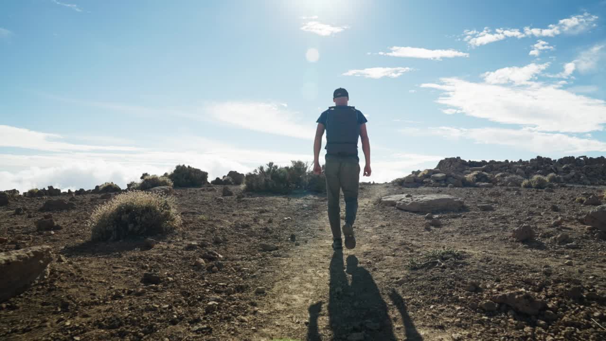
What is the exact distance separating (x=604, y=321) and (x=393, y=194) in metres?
10.5

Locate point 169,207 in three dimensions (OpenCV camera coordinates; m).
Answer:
(-2.68, 0.75, 6.51)

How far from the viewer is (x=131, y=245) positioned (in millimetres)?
5258

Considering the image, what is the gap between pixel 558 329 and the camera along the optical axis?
263 centimetres

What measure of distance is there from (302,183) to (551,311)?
40.0 ft

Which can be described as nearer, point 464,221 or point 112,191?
point 464,221

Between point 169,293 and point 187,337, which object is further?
point 169,293

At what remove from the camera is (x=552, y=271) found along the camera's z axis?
11.8 ft

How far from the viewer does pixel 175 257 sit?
4738 millimetres

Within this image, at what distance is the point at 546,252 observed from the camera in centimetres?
463

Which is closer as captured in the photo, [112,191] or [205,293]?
[205,293]

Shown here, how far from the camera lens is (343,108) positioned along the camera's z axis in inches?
211

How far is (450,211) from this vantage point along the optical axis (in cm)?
902

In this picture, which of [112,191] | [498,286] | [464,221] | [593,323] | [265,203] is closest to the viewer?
[593,323]

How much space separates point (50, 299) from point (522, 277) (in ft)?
15.8

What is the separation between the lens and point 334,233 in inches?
213

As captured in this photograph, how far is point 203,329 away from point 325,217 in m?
6.50

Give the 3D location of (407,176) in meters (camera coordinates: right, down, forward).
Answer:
(5.99, 0.34, 18.53)

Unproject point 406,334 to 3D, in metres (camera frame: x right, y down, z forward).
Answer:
(0.88, 1.38, 2.73)

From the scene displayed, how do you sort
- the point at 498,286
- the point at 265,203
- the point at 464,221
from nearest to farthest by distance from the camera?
the point at 498,286, the point at 464,221, the point at 265,203

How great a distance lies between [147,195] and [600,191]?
14742mm

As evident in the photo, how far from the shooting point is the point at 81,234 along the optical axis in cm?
597

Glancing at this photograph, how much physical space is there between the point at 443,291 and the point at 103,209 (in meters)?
5.66
